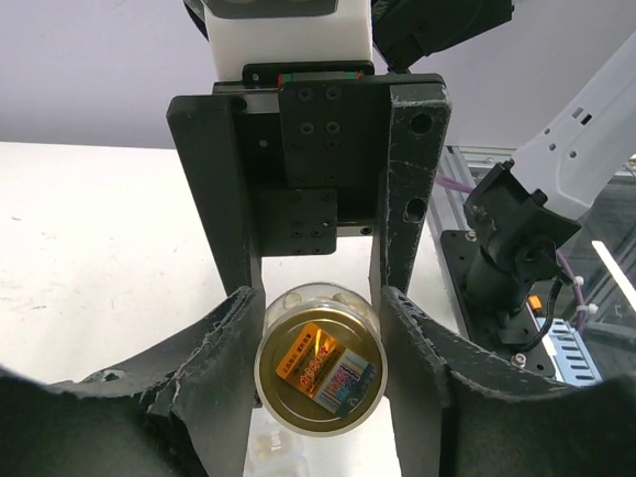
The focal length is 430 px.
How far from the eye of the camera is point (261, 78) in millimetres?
164

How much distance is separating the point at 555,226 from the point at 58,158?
2.011 ft

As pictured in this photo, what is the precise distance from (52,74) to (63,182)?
165mm

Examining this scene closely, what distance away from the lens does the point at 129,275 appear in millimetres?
452

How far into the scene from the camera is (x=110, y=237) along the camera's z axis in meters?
0.489

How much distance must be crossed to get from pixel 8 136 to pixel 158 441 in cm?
77.3

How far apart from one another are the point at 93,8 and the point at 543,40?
58.9 cm

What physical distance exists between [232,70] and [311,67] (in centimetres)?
3.0

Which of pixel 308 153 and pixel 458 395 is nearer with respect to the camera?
pixel 458 395

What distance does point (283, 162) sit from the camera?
0.185 m

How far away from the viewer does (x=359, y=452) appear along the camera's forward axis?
1.104ft

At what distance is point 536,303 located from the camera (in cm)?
45.4

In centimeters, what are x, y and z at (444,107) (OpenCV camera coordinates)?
(4.3, -4.5, 14.7)

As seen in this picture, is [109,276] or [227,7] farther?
[109,276]

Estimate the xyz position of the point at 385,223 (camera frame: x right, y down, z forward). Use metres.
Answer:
(0.026, -0.006, 0.168)

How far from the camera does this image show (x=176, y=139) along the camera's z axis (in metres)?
0.152

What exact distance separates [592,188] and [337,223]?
24.0 cm

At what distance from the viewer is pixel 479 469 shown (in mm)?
60

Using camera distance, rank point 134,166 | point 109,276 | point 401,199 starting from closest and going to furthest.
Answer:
1. point 401,199
2. point 109,276
3. point 134,166

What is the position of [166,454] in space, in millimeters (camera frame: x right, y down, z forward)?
(-22, 31, 62)

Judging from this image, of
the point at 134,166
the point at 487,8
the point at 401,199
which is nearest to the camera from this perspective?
the point at 401,199

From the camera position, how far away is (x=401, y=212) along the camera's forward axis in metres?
0.166

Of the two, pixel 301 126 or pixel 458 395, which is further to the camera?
pixel 301 126
